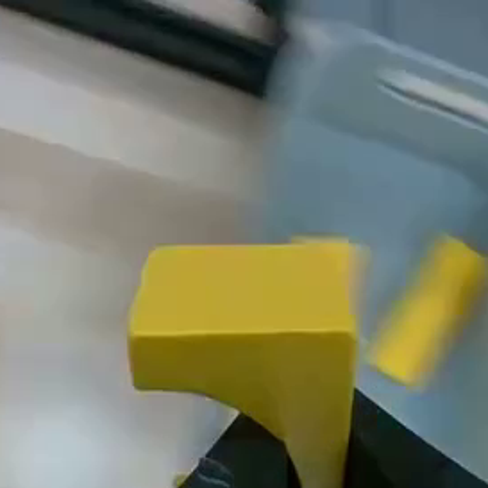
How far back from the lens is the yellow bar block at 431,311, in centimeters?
29.2 cm, roughly.
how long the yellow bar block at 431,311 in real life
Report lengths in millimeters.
It comes to about 76 mm.
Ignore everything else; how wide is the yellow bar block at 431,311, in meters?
My estimate is 0.033 m.
